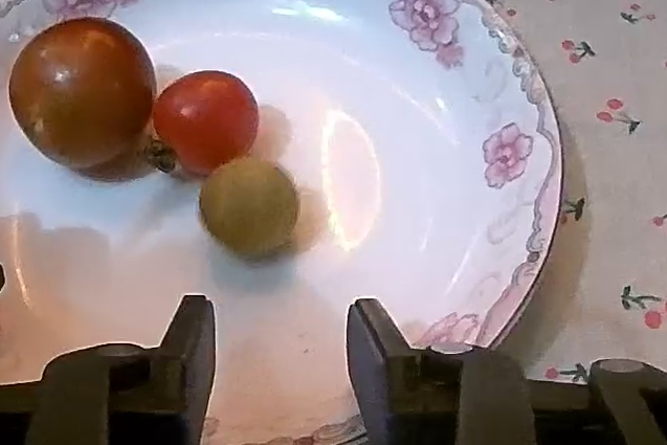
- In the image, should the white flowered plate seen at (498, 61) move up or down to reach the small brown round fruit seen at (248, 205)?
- down
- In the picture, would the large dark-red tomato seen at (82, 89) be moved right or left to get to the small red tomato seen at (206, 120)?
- right
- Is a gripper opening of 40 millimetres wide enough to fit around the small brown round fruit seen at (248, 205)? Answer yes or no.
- yes
